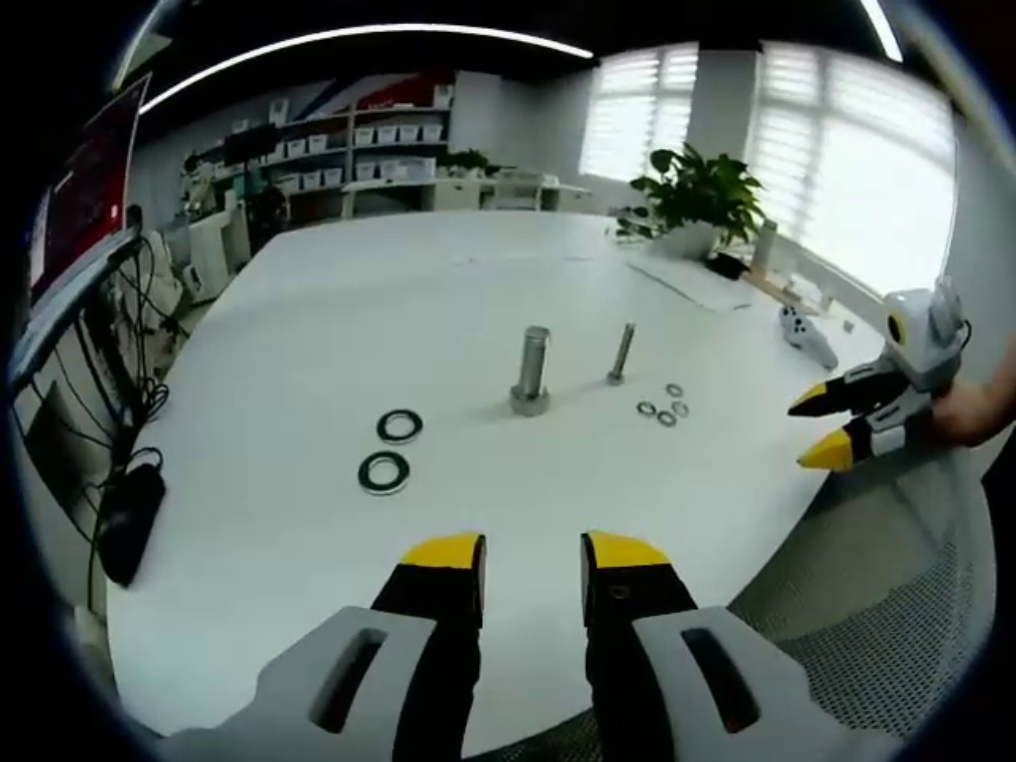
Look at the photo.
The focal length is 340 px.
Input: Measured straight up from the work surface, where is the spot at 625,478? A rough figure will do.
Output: Its height is 0 cm.
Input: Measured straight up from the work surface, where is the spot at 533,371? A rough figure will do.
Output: It's 4 cm up.
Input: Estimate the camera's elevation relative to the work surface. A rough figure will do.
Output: It's 18 cm up.
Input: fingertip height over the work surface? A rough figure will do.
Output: The tips are 7 cm up.
